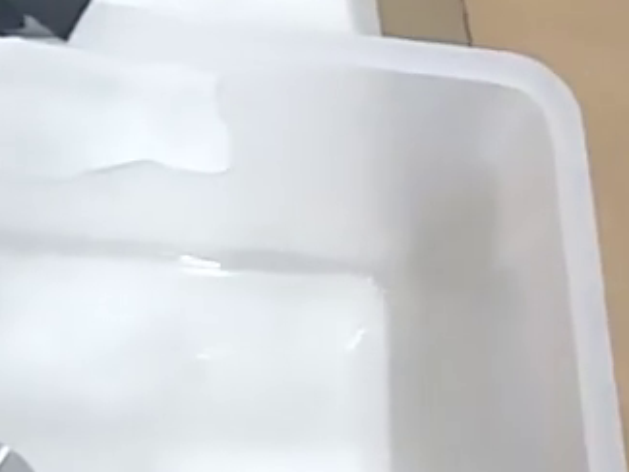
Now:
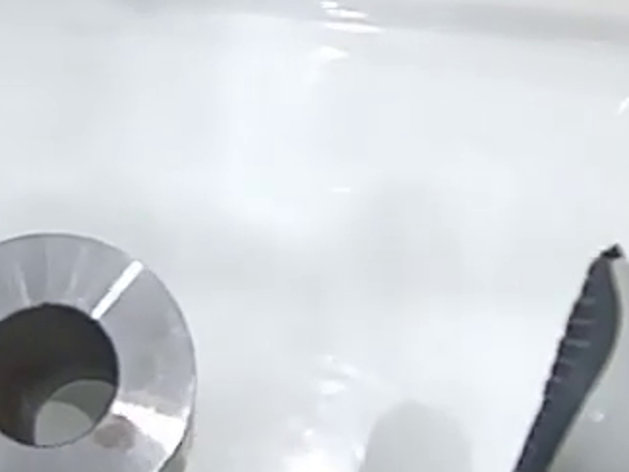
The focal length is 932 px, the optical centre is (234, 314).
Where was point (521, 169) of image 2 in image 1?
[273, 356]
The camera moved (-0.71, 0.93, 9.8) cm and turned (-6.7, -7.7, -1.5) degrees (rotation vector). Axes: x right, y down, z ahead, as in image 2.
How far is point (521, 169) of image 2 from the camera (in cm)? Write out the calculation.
Same point in image 1: (273, 356)
Lens distortion: small
With the camera's turn undone = (273, 356) rotated by (6.7, 7.7, 1.5) degrees = (401, 249)
Parallax in x = 401 - 521 = -120 px
Pixels from centre = 401 - 234 = 167 px
Depth = (focal length * move right - pixels from centre * move ahead) / parallax = (932 * (-0.71) - 167 * 9.8) / (-120) = (-661.72 - 1636.6) / (-120) = -2298.32 / (-120) = 19.2 cm
